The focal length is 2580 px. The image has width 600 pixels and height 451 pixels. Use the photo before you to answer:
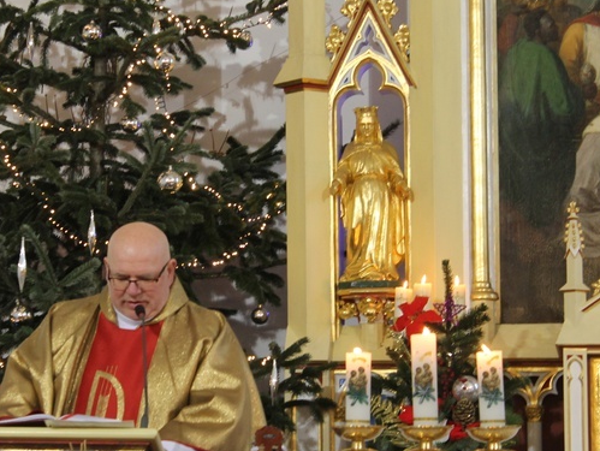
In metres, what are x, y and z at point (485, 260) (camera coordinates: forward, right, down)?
(13.01, 0.93, 0.18)

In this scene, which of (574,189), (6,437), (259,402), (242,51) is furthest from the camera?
(242,51)

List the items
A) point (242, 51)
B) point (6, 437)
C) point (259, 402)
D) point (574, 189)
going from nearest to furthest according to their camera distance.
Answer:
1. point (6, 437)
2. point (259, 402)
3. point (574, 189)
4. point (242, 51)

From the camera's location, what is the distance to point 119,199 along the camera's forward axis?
14003 mm

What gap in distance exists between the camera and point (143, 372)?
31.0ft

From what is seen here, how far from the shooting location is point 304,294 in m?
13.1

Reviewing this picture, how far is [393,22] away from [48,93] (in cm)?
270

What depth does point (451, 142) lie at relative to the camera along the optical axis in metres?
13.1

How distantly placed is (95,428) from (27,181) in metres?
5.80

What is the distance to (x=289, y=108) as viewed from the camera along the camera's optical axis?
529 inches

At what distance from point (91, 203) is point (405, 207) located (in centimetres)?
160

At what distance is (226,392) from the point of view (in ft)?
30.9

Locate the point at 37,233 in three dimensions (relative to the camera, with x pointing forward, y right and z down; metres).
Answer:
(13.72, -1.39, 0.04)

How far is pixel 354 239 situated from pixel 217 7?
11.2 feet

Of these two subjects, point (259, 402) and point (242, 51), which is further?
point (242, 51)

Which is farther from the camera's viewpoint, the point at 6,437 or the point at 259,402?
the point at 259,402

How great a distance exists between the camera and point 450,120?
1309 cm

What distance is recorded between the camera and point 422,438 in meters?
8.87

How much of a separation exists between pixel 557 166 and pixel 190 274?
6.98ft

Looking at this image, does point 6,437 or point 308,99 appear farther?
point 308,99

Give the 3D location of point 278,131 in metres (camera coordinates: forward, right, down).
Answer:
(14.60, -0.12, -0.53)

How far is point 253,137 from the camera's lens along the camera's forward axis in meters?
15.7

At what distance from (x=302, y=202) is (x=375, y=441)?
2.19 meters
